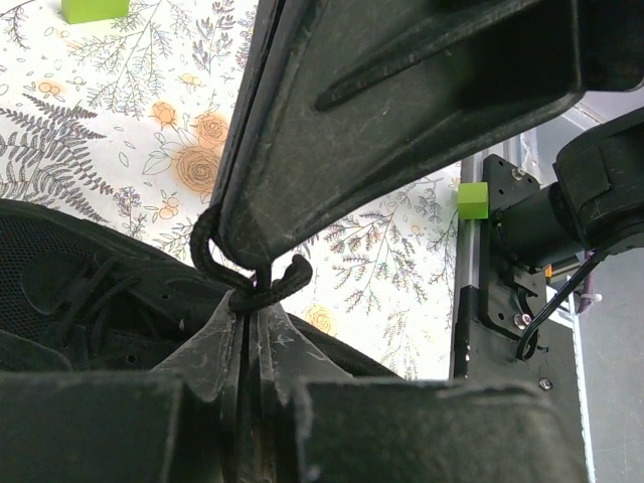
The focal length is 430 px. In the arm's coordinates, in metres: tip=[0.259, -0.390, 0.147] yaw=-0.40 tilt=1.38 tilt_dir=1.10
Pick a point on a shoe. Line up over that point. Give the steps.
Shoe: pixel (39, 294)
Going straight down, the gripper lands at: (253, 300)
Gap right in the picture ≈ -0.074 m
Gap up in the picture ≈ 0.013 m
Picture right, in the arm's axes = (cos(yaw), sin(yaw)) = (cos(-0.40), sin(-0.40)) = (0.921, -0.389)
Picture up, in the arm's axes = (-sin(yaw), cos(yaw)) = (0.389, 0.921)
Move = gap right · picture right + gap up · picture up = -0.074 · (0.921, -0.389) + 0.013 · (0.389, 0.921) = (-0.063, 0.041) m
New position = tip + move = (0.259, -0.390) + (-0.063, 0.041) = (0.196, -0.349) m
Distance to move = √((-0.063)² + 0.041²) = 0.075 m
Lined up to begin with (within 0.02 m)? 0.075 ≥ 0.02, so no
